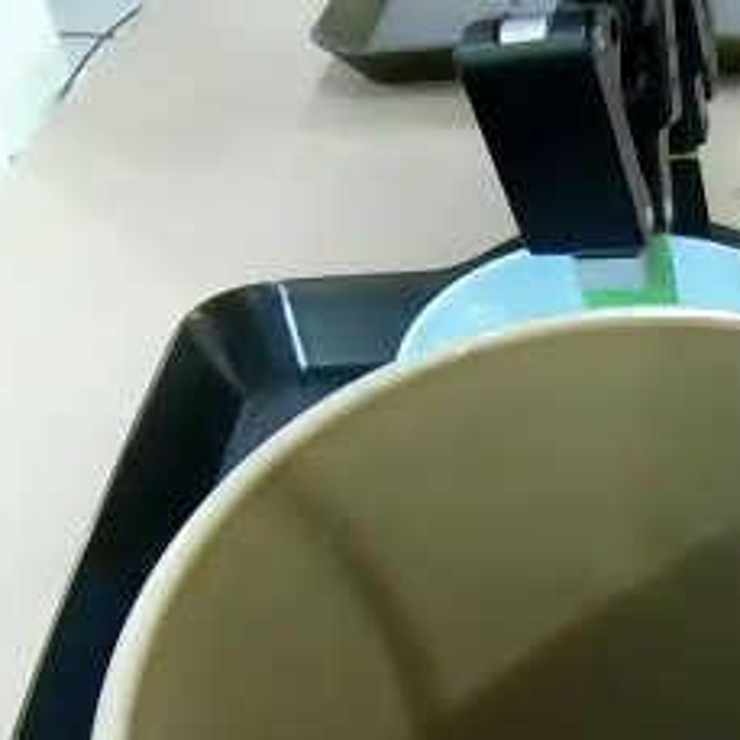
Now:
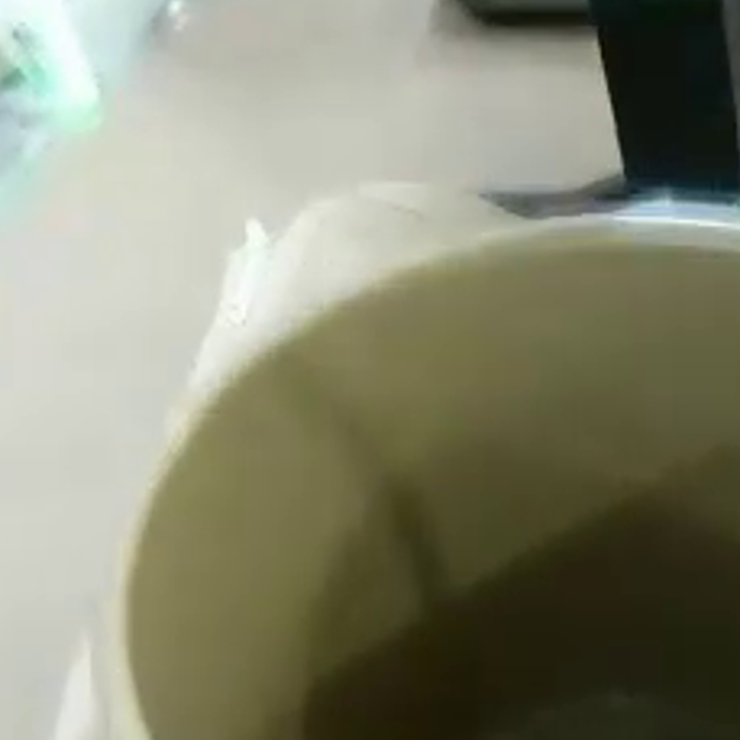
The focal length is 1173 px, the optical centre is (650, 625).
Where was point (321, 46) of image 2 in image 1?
[216, 118]
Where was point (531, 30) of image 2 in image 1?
[424, 89]
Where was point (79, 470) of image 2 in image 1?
out of view
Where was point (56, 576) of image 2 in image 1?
out of view
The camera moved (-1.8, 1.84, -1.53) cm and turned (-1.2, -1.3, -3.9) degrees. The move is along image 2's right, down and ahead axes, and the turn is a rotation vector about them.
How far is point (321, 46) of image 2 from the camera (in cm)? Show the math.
Same point in image 1: (216, 118)
Lens distortion: too large to triangulate
Depth by eye ≈ 51.7 cm
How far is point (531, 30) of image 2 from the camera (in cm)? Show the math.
Same point in image 1: (424, 89)
Lens distortion: too large to triangulate
Depth by eye ≈ 51.9 cm
